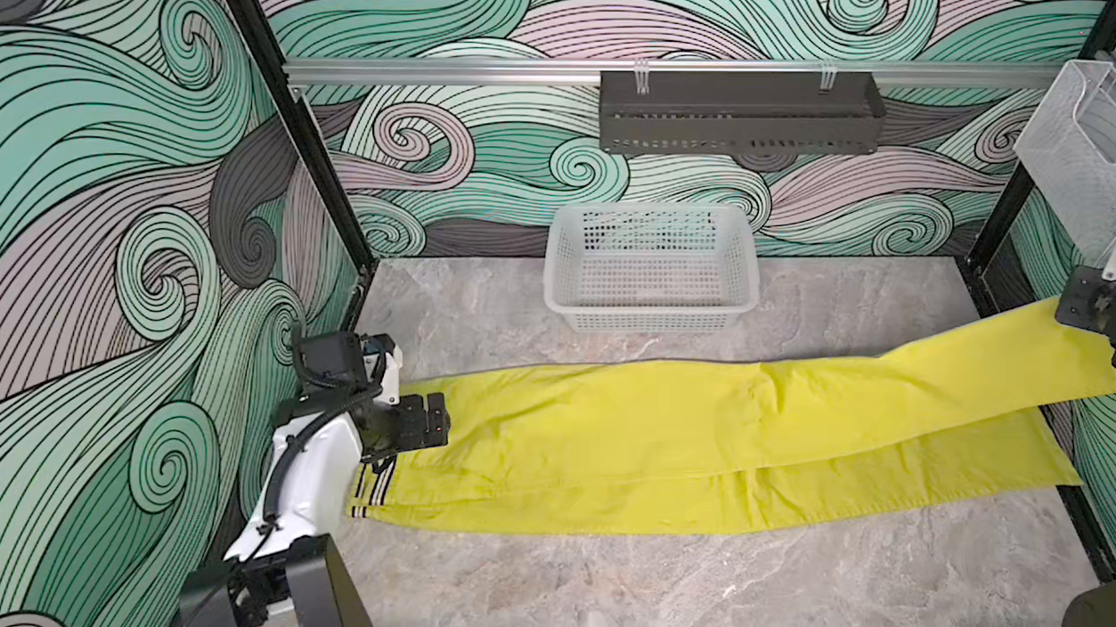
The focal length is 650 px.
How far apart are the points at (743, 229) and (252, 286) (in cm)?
78.8
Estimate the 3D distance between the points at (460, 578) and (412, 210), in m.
0.66
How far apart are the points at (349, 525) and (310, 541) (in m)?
0.51
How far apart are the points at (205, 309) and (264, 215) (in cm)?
19.0
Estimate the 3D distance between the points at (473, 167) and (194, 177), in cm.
42.0
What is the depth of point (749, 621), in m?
0.83
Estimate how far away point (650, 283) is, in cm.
119.4
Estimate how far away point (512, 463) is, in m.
0.95
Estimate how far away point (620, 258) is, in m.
1.24
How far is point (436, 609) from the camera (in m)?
0.84
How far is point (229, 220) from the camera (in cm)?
87.8
